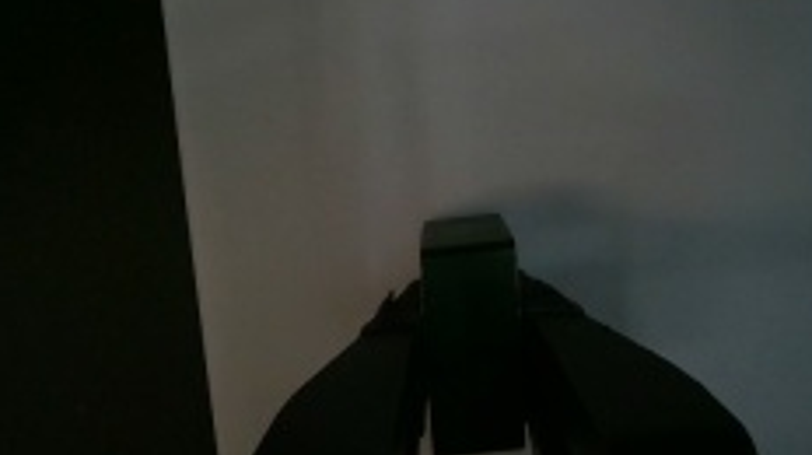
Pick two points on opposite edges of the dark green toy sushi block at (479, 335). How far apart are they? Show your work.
Real size ≈ 2.0 cm
Edges: (425, 337), (520, 334)
Apparent size = √((520 - 425)² + (337 - 334)²) = 95 px
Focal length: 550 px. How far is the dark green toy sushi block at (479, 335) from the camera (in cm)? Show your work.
Distance from the camera = focal length · real size / apparent size = 550 · 2.0 / 95 = 11.6 cm
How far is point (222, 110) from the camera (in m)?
0.151
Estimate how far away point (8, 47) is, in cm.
15.4
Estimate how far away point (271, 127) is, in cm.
15.0
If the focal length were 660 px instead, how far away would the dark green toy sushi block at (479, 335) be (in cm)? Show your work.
Distance from the camera = focal length · real size / apparent size = 660 · 2.0 / 95 = 13.9 cm
